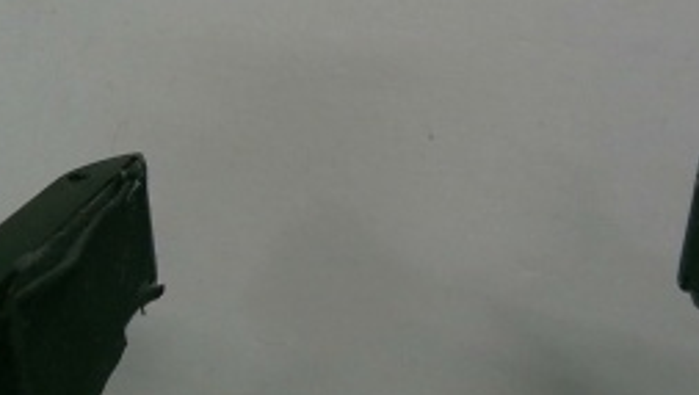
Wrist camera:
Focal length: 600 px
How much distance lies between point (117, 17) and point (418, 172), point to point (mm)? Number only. 95
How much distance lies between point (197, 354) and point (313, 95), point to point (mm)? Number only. 68
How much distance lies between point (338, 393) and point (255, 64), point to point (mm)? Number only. 85
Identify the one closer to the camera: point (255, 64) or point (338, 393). point (338, 393)
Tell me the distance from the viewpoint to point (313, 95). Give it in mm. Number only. 152
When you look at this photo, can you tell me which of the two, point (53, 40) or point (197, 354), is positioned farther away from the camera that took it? point (53, 40)
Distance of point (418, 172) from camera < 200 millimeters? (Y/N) Y
